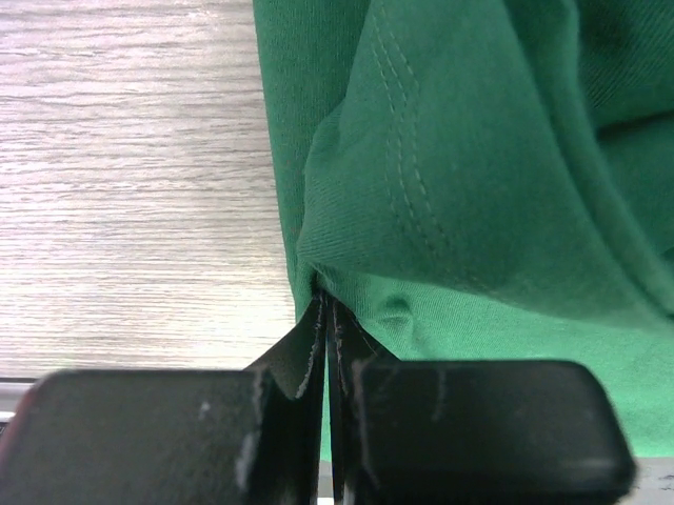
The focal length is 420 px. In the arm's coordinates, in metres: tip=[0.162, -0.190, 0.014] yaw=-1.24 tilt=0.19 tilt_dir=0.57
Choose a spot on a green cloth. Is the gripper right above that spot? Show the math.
Green cloth: at (474, 149)
Spot straight below the gripper: (329, 292)
Gap right in the picture ≈ 0.034 m
Gap up in the picture ≈ 0.070 m
Picture right, in the arm's axes = (cos(yaw), sin(yaw)) = (cos(-1.24), sin(-1.24)) = (0.325, -0.946)
Picture up, in the arm's axes = (-sin(yaw), cos(yaw)) = (0.946, 0.325)
Move = gap right · picture right + gap up · picture up = 0.034 · (0.325, -0.946) + 0.070 · (0.946, 0.325) = (0.077, -0.009) m
Goal = tip + move = (0.162, -0.190) + (0.077, -0.009) = (0.239, -0.199) m
Distance to move = √(0.077² + (-0.009)²) = 0.078 m
Lined up (within 0.02 m)? 0.078 ≥ 0.02, so no
